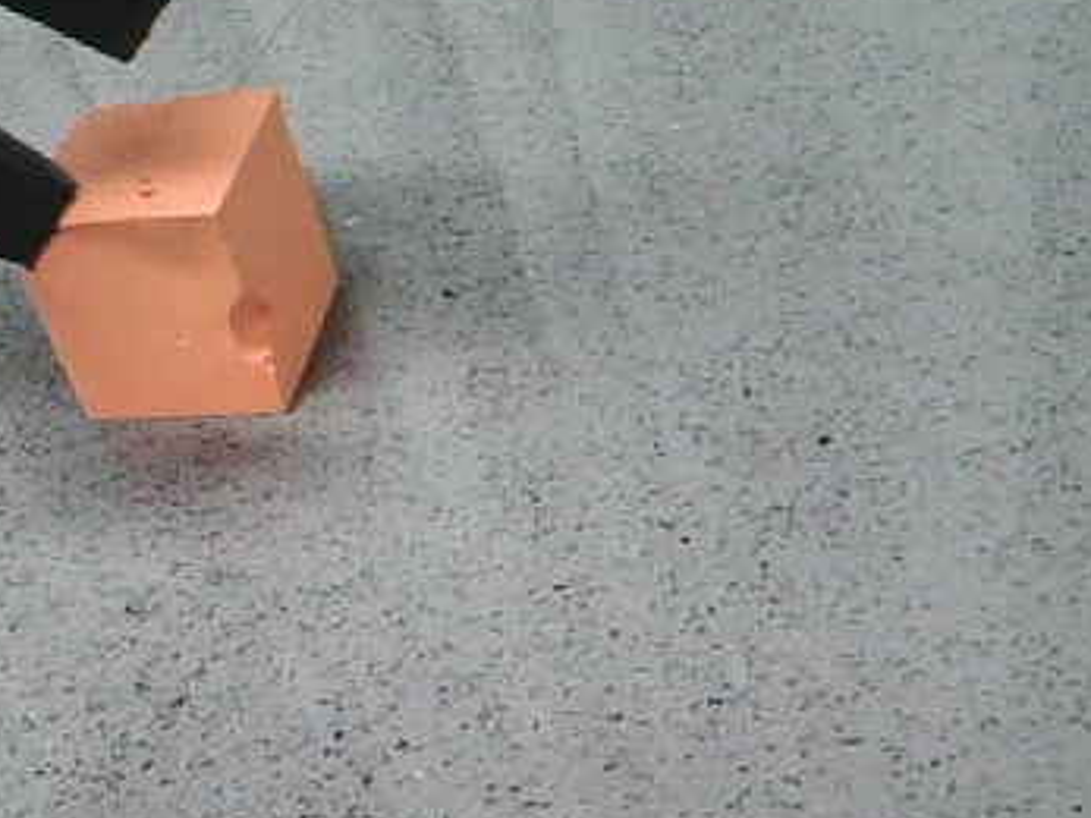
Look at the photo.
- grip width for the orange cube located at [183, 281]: 84 mm
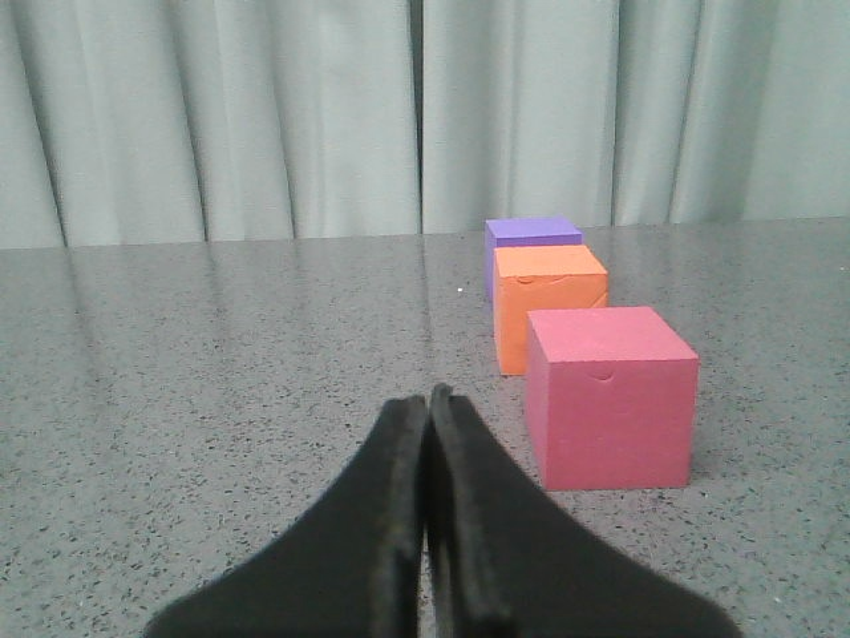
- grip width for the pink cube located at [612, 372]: 75 mm
